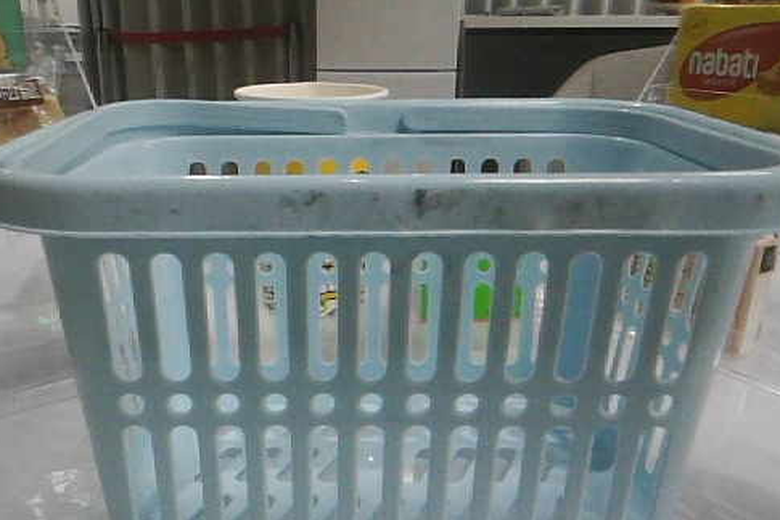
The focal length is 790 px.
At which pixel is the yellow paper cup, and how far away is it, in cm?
(262, 92), 66.5 cm
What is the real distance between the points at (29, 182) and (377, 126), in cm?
25.3
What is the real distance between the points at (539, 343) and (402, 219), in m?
0.08
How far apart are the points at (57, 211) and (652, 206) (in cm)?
19.5
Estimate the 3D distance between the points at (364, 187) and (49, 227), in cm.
10.6
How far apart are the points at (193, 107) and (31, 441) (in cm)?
21.9
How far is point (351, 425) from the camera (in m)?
0.32
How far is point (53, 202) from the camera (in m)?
0.26
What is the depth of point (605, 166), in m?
0.45
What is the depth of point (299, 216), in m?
0.26
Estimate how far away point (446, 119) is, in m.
0.46
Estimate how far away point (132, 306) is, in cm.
29.5
